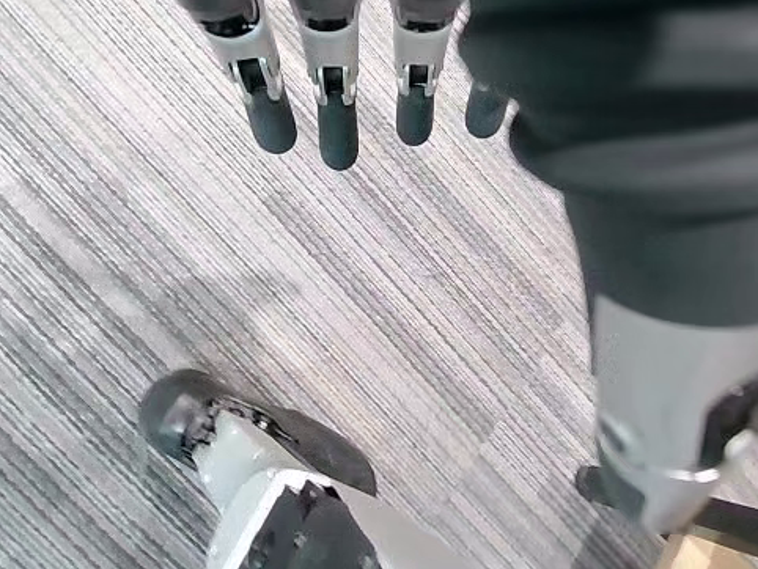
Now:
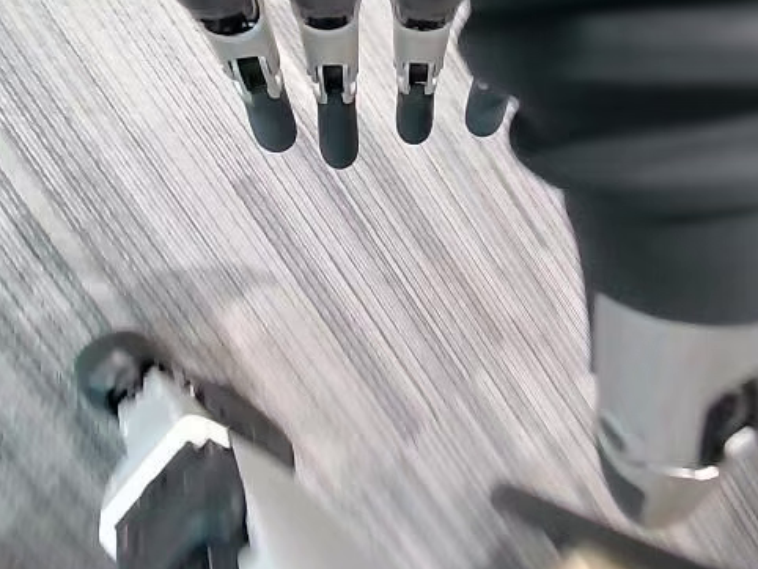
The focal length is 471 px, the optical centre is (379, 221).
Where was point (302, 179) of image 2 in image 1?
[332, 185]
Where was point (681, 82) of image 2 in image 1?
on the gripper
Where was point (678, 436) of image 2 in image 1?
on the gripper
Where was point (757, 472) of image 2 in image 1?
out of view
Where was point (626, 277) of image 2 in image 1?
on the gripper
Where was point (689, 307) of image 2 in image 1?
on the gripper
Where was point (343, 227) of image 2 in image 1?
[381, 228]
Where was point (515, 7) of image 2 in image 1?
on the gripper
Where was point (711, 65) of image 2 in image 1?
on the gripper
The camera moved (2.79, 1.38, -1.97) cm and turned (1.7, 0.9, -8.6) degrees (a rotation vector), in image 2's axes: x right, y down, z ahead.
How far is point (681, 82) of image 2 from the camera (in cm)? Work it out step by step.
In image 1: it moves with the camera, so can't triangulate
Depth by eye ≈ 4.4 cm
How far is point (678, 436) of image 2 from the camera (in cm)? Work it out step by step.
In image 1: it moves with the camera, so can't triangulate
Depth by eye ≈ 6.2 cm
